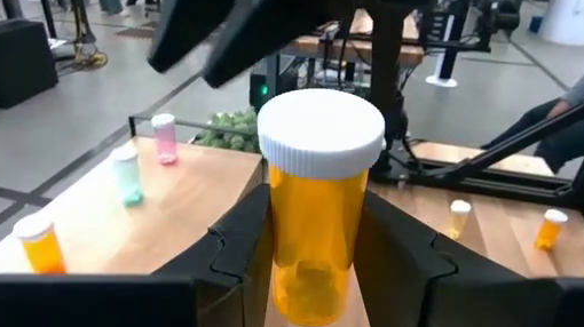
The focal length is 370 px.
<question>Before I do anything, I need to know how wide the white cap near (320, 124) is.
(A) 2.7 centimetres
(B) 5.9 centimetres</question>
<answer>(A)</answer>
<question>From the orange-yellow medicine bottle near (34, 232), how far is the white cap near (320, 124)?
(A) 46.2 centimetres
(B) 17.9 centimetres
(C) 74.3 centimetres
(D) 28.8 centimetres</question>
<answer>(D)</answer>
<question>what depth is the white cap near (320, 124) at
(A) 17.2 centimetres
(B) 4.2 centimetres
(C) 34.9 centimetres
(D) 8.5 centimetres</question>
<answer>(D)</answer>
